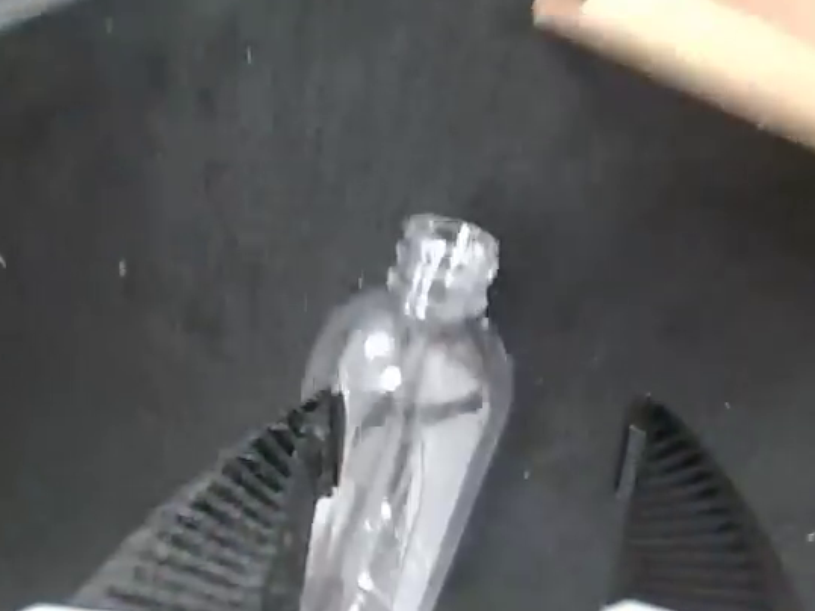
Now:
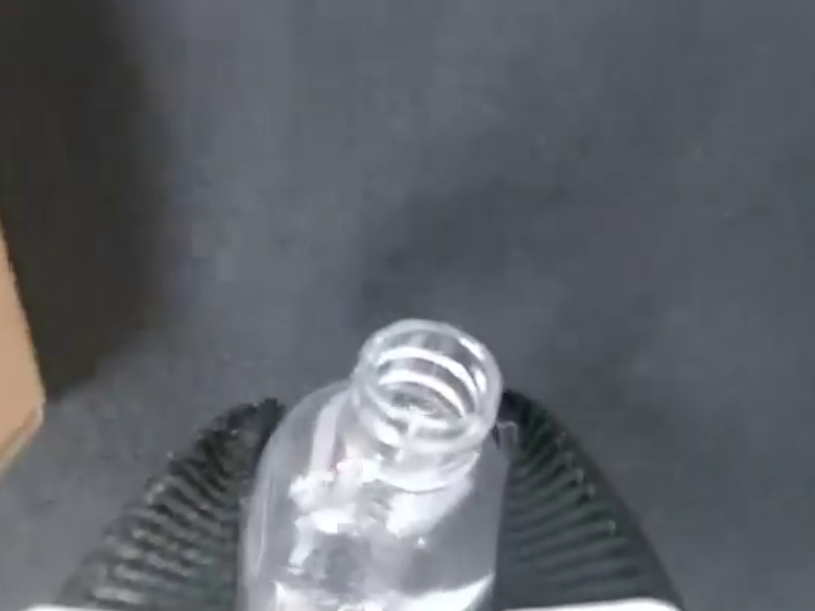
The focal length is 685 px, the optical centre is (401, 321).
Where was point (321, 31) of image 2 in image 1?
out of view
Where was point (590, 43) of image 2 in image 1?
out of view
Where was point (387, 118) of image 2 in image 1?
out of view
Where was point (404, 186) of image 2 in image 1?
out of view
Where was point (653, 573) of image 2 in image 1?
on the gripper
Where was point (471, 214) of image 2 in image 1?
out of view
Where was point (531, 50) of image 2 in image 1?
out of view
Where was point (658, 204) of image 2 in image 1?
out of view
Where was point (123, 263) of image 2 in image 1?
out of view
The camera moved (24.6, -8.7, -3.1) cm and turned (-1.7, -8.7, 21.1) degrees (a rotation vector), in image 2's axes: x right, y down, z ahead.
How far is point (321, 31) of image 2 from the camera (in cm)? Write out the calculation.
In image 1: out of view, so can't triangulate
Depth by eye ≈ 11.8 cm
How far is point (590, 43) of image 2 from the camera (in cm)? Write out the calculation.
In image 1: out of view, so can't triangulate
Depth by eye ≈ 11.7 cm
